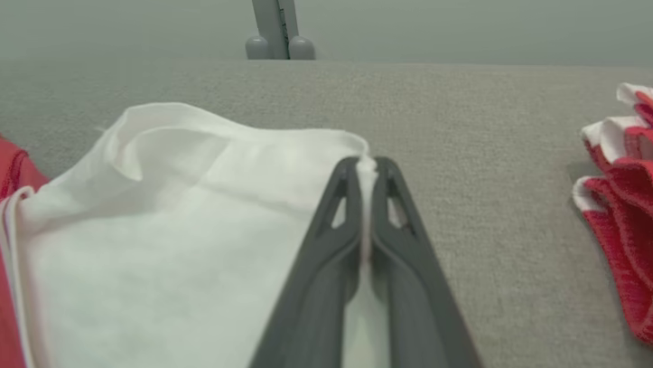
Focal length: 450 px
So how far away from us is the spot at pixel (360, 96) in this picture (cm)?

Approximately 31.3 centimetres

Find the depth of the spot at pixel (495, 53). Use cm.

Approximately 60.9 centimetres

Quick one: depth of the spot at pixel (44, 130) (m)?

Approximately 0.311 metres

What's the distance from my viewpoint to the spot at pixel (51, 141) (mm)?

Approximately 299 millimetres

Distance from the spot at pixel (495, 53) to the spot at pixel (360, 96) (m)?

Approximately 0.391 metres

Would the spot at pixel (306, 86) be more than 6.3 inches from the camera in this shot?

Yes

